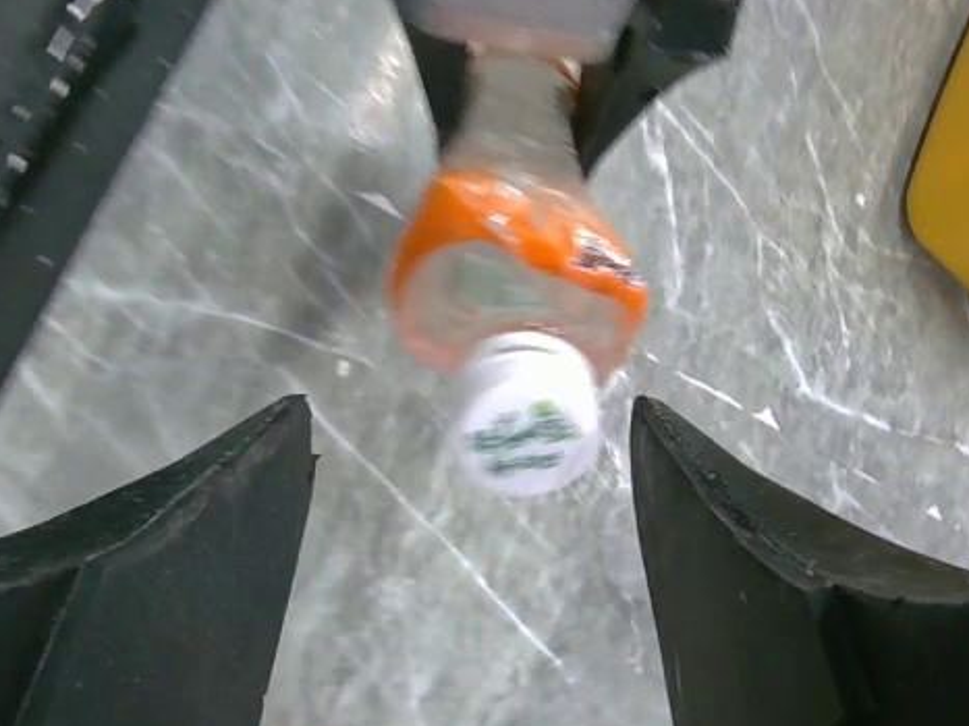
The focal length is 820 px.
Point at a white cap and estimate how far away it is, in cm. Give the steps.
Location: (530, 413)
Edges: (527, 332), (527, 494)
Size in the image = 494 − 332 = 162 px
True size ≈ 3.3 cm
Depth = focal length × true size ÷ size in the image = 820 × 3.3 ÷ 162 = 16.7 cm
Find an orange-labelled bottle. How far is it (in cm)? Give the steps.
Location: (515, 289)
Edges: (395, 315), (616, 237)
Size in the image = √((616 − 395)² + (315 − 237)²) = 234 px
True size ≈ 5.9 cm
Depth = focal length × true size ÷ size in the image = 820 × 5.9 ÷ 234 = 20.7 cm
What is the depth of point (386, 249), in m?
0.427
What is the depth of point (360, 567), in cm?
42.2
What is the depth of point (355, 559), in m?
0.421
